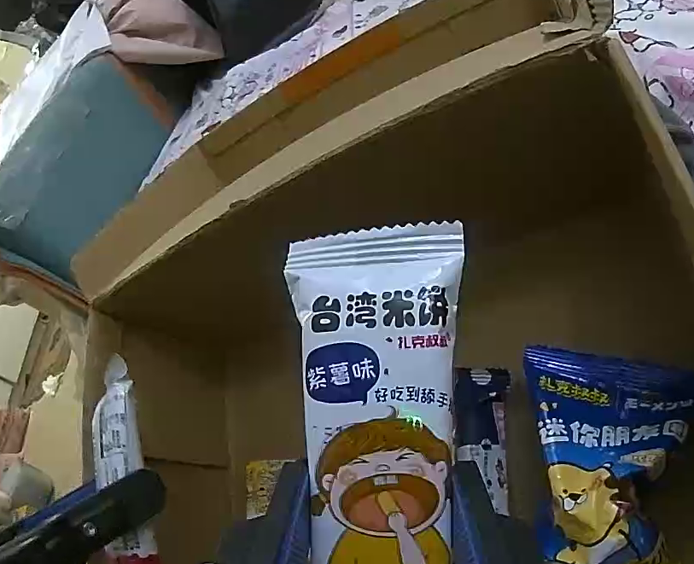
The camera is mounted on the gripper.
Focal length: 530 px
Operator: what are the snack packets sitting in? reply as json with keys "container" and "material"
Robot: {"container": "open box", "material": "cardboard"}
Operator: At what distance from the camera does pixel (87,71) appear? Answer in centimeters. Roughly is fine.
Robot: 74
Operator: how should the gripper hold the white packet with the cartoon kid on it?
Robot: gently, so the contents don't get crushed
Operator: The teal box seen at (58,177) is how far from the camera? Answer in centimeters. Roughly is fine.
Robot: 61
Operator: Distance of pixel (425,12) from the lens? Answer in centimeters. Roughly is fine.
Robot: 31
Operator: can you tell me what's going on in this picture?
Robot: a gripper is at a white rice snack packet with a cartoon kid on it, with a few other snack packets around it in an open cardboard box.
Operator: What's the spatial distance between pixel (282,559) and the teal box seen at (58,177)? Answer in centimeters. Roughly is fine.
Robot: 67
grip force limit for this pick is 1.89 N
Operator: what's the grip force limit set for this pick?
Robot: the grip force limit is 1.89 N.
